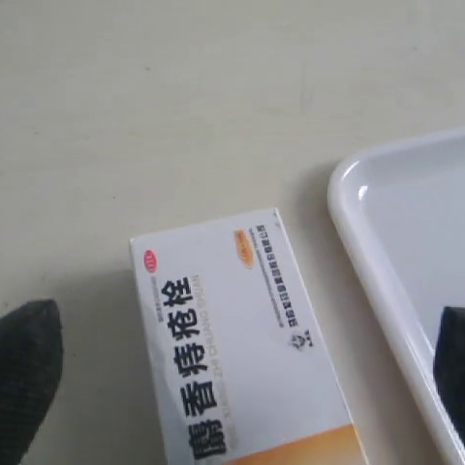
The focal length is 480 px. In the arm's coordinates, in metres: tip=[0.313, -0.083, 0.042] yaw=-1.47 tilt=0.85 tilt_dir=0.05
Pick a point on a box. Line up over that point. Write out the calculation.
Box: pixel (232, 350)
Spot straight below the gripper: (250, 358)
Error right in the picture ≈ -0.006 m
Error up in the picture ≈ 0.003 m
Picture right, in the arm's axes = (cos(yaw), sin(yaw)) = (cos(-1.47), sin(-1.47)) = (0.101, -0.995)
Picture up, in the arm's axes = (-sin(yaw), cos(yaw)) = (0.995, 0.101)
Move = error right × picture right + error up × picture up = -0.006 × (0.101, -0.995) + 0.003 × (0.995, 0.101) = (0.002, 0.006) m
New position = tip + move = (0.313, -0.083) + (0.002, 0.006) = (0.315, -0.077) m
Length of the move = √(0.002² + 0.006²) = 0.006 m
Already lined up (within 0.02 m)? 0.006 < 0.02, so yes
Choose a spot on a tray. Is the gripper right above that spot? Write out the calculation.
Tray: pixel (367, 223)
Spot straight below the gripper: (250, 358)
Error right in the picture ≈ 0.059 m
Error up in the picture ≈ 0.072 m
Picture right, in the arm's axes = (cos(yaw), sin(yaw)) = (cos(-1.47), sin(-1.47)) = (0.101, -0.995)
Picture up, in the arm's axes = (-sin(yaw), cos(yaw)) = (0.995, 0.101)
Move = error right × picture right + error up × picture up = 0.059 × (0.101, -0.995) + 0.072 × (0.995, 0.101) = (0.078, -0.051) m
New position = tip + move = (0.313, -0.083) + (0.078, -0.051) = (0.391, -0.134) m
Length of the move = √(0.078² + (-0.051)²) = 0.093 m
Lined up (within 0.02 m)? 0.093 ≥ 0.02, so no
